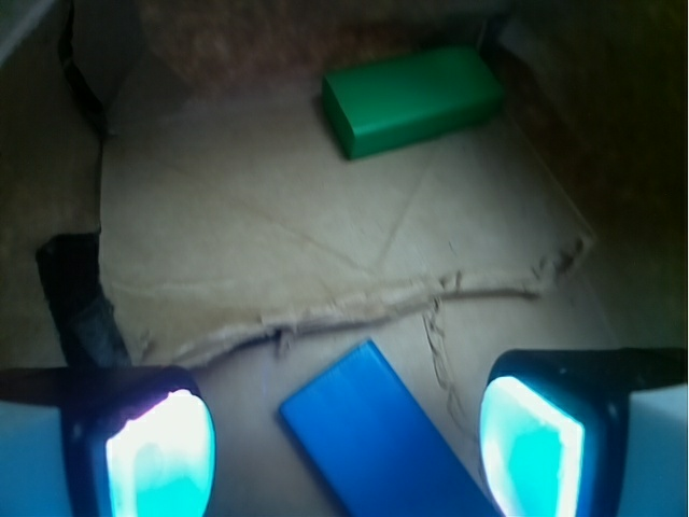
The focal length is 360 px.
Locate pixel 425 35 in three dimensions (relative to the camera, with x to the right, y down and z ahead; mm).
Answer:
(37, -86, 129)

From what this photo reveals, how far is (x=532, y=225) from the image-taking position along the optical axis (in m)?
0.121

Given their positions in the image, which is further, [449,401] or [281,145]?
[281,145]

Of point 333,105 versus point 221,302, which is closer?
point 221,302

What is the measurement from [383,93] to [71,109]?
0.102 m

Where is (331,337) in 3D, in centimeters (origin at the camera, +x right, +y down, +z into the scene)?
(0.1, 2.2, 10.7)

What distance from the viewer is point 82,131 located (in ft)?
0.363

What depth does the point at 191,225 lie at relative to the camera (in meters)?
0.111

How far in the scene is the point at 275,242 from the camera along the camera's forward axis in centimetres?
11.3

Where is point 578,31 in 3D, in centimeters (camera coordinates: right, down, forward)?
(8.1, -7.4, 10.5)

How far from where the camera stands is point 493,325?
11.2 cm

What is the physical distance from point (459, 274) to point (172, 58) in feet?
0.389

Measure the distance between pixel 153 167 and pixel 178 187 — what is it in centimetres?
1.2

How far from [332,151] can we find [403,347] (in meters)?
0.072

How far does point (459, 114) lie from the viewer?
0.413ft

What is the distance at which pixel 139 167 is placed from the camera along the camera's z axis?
4.59 inches

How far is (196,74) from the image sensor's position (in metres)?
0.123

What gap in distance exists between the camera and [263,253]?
0.110 m

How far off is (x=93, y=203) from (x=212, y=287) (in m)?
0.050

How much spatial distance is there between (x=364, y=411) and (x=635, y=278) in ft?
0.335

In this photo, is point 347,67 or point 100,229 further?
point 347,67
